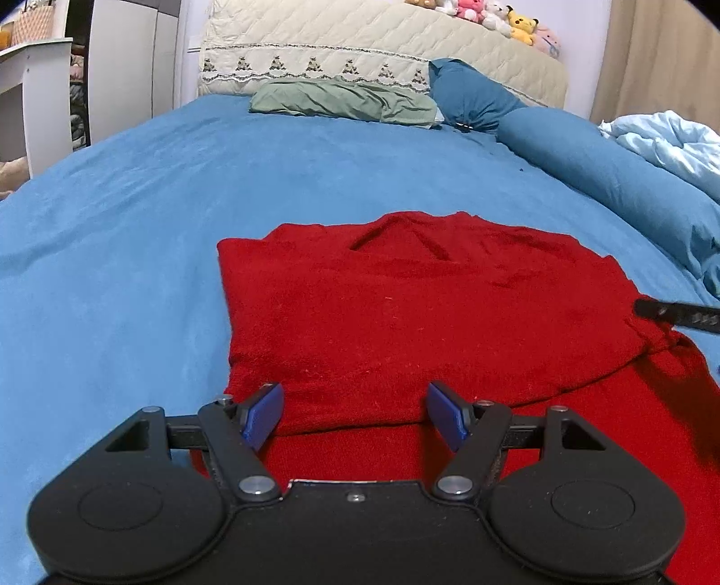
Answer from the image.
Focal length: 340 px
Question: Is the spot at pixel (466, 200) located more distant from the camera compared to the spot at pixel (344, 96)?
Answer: no

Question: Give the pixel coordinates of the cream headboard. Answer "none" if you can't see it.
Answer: (360, 40)

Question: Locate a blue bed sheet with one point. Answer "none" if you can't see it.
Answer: (134, 224)

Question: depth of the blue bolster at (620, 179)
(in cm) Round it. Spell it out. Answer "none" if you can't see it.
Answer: fifty-four centimetres

